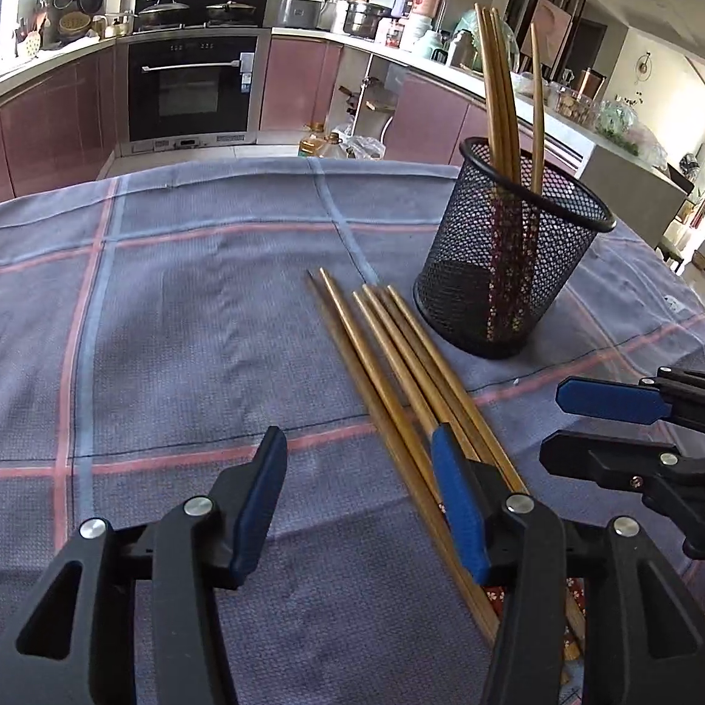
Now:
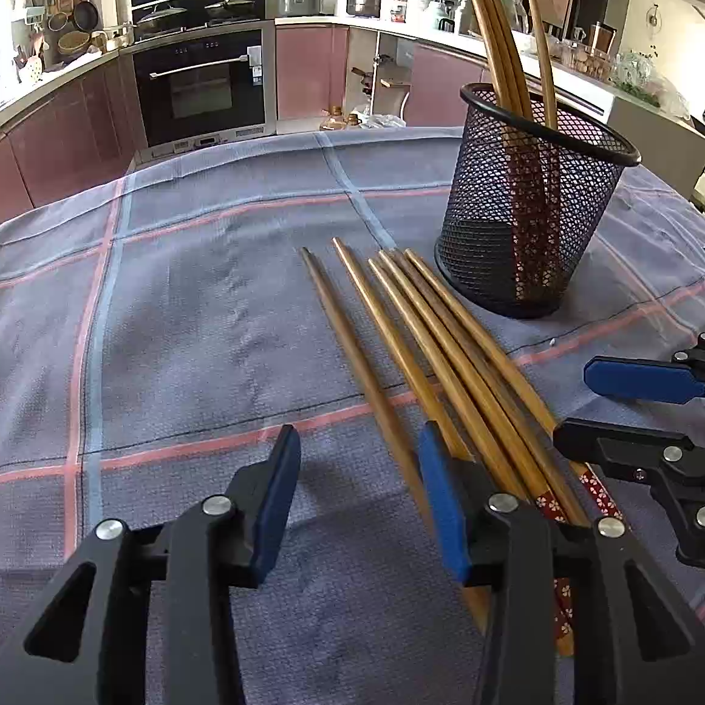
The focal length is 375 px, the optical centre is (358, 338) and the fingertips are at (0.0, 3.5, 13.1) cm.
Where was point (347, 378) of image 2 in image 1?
[331, 403]
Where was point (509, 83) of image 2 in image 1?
[505, 145]
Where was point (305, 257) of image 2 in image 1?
[294, 283]
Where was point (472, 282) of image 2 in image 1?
[447, 322]
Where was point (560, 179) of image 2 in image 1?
[538, 235]
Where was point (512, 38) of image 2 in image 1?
[510, 91]
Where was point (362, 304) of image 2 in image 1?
[345, 334]
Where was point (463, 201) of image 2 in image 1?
[446, 246]
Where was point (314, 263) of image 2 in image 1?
[302, 290]
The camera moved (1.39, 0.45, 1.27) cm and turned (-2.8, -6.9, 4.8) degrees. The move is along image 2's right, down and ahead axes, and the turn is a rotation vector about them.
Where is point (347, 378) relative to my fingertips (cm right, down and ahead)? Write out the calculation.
Match in image 1: (331, 403)
Lens distortion: small
Without the rotation = (331, 403) rotated by (2.8, 6.9, -4.8) degrees = (381, 384)
Parallax in x = 381 - 347 = 34 px
Pixels from centre = 381 - 358 = 23 px
Depth = (focal length · move right - pixels from centre · move ahead) / parallax = (375 · 1.39 - 23 · 1.27) / 34 = (521.25 - 29.21) / 34 = 492.04 / 34 = 14.5 cm
Right of the camera = (x - centre x) · depth / focal length = (347 - 358) · 14.5 / 375 = -0.4 cm
Down from the camera = (y - centre y) · depth / focal length = (378 - 338) · 14.5 / 375 = 1.5 cm
Offset = (right, down, depth) - fingertips = (-0.4, 1.5, 14.5) - (0.0, 3.5, 13.1) = (-0.4, -2.0, 1.4) cm
Between the fingers? no
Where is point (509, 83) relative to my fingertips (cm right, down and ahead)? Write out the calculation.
Match in image 1: (505, 145)
Lens distortion: too large to triangulate
Depth ≈ 14.5 cm
Right of the camera ≈ 7.7 cm
Down from the camera ≈ -12.9 cm
Offset = (right, down, depth) - fingertips = (7.7, -12.9, 14.5) - (0.0, 3.5, 13.1) = (7.7, -16.4, 1.4) cm
Between the fingers? no
